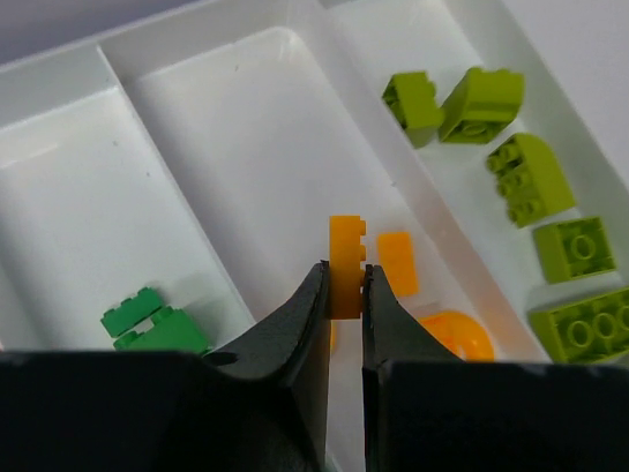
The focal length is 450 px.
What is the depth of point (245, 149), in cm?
23.5
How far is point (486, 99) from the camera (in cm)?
23.0
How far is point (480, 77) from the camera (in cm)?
22.9
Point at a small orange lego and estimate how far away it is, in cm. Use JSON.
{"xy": [344, 248], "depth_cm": 14.1}
